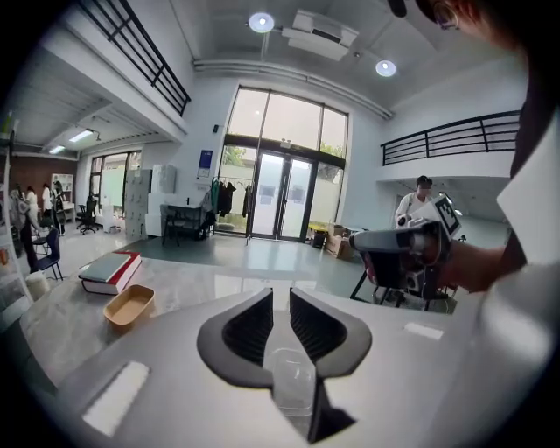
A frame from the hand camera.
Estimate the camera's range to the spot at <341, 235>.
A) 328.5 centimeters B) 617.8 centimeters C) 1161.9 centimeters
A)
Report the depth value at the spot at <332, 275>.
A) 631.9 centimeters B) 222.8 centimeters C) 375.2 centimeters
B)
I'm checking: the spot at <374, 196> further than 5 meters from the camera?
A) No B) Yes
A)
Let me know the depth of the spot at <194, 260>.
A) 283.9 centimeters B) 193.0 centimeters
B)
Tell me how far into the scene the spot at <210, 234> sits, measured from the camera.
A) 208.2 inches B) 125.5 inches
B)
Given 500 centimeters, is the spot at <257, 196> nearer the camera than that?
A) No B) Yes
B)
